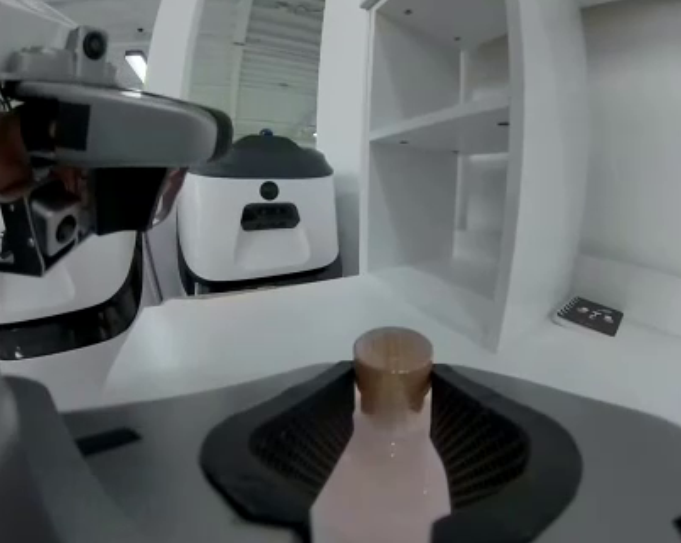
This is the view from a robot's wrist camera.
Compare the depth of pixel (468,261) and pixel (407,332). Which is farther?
pixel (468,261)
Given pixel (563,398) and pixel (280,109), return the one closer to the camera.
pixel (563,398)
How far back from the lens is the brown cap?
9 cm
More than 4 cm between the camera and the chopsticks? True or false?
not in view
